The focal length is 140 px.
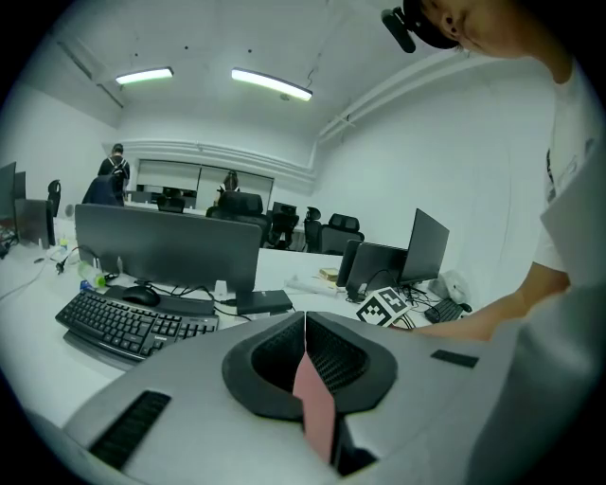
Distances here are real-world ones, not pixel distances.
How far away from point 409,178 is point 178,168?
442.9cm

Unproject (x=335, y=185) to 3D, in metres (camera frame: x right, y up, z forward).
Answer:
(0.627, 1.110, 2.670)

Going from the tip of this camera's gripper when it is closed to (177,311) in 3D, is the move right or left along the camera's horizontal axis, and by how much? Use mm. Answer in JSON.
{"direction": "left", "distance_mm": 316}

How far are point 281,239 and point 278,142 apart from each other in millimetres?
2192

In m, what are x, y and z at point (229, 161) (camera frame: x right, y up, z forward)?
(-1.675, 1.809, 2.773)

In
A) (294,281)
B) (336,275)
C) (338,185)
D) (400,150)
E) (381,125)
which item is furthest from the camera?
(338,185)

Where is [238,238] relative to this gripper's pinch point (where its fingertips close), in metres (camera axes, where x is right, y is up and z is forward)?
(-0.210, 0.063, 0.307)

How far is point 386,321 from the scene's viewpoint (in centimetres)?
20.4

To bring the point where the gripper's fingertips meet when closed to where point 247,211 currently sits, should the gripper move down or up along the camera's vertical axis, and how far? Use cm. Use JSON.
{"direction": "up", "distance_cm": 29.1}

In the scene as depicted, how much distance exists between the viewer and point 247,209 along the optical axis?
107.9 cm

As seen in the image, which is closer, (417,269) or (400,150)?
(417,269)

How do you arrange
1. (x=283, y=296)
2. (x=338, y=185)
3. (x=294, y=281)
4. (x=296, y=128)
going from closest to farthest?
1. (x=283, y=296)
2. (x=294, y=281)
3. (x=338, y=185)
4. (x=296, y=128)

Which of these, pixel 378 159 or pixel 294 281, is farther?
pixel 378 159

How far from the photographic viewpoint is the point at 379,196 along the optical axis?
171.8cm

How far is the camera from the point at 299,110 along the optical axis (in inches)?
92.04

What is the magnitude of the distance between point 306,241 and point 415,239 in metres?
1.672

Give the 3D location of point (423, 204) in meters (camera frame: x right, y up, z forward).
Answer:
(1.209, 0.377, 1.169)

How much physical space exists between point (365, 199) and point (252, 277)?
198.1cm

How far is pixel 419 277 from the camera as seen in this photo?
0.668 meters

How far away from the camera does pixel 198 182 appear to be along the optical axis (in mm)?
2787

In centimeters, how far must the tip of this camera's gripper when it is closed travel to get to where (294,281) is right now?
51.9

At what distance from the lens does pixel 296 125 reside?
2.792 metres

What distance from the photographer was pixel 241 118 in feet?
7.815

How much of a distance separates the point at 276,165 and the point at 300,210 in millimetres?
1284

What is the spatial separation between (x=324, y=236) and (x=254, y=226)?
1.322 meters

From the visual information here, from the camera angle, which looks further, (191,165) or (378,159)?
(191,165)

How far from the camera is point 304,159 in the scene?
311.4 centimetres
